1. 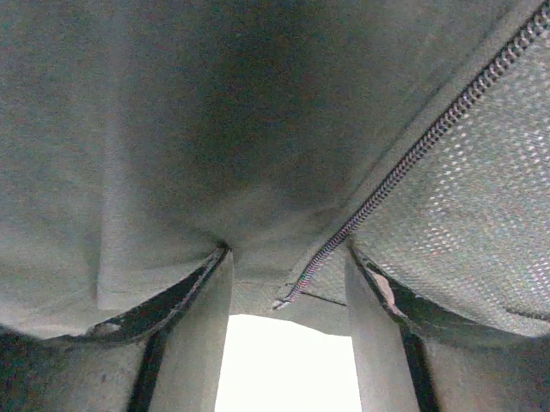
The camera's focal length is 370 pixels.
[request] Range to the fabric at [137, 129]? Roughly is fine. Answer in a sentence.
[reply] The image puts the fabric at [137, 129] at a depth of 4 in.
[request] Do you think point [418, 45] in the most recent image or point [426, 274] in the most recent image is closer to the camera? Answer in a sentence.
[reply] Point [418, 45] in the most recent image and point [426, 274] in the most recent image differ in depth, and the closer of them is point [418, 45] in the most recent image.
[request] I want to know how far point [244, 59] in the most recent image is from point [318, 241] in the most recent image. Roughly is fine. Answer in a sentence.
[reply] The 3D distance between point [244, 59] in the most recent image and point [318, 241] in the most recent image comes to 3 in.
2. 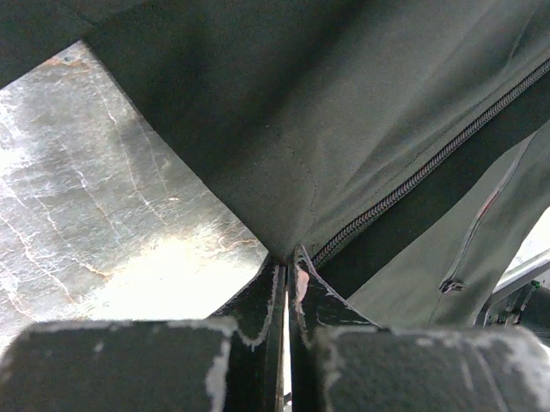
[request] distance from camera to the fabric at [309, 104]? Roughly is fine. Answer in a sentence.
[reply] The fabric at [309, 104] lies at roughly 6 in from the camera.
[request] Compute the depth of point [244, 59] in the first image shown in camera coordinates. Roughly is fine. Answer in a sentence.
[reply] Judging by eye, point [244, 59] in the first image shown is 4 in from the camera.
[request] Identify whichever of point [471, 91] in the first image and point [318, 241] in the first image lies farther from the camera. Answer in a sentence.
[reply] Between point [318, 241] in the first image and point [471, 91] in the first image, the one that lies farther from the camera is point [318, 241] in the first image.
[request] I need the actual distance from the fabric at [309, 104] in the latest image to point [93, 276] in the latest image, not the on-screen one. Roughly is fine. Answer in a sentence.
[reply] Measured point to point, the fabric at [309, 104] in the latest image and point [93, 276] in the latest image are 4 in apart.
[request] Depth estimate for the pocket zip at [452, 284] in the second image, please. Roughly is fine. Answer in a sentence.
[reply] Along the camera's viewing axis, the pocket zip at [452, 284] in the second image is 13 in out.
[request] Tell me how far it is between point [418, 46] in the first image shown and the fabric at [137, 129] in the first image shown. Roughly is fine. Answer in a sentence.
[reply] In the real scene, point [418, 46] in the first image shown and the fabric at [137, 129] in the first image shown are separated by 3 in, point to point.
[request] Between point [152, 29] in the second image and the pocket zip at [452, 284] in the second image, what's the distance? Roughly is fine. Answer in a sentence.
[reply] Measured point to point, point [152, 29] in the second image and the pocket zip at [452, 284] in the second image are 13 in apart.
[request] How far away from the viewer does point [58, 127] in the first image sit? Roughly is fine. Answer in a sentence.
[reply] From the lens, point [58, 127] in the first image is about 4 in away.
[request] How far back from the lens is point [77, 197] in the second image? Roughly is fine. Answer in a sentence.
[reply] Point [77, 197] in the second image appears at a camera distance of 5 in.
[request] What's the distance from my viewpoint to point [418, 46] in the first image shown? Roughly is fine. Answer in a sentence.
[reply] Along the camera's viewing axis, point [418, 46] in the first image shown is 3 in out.
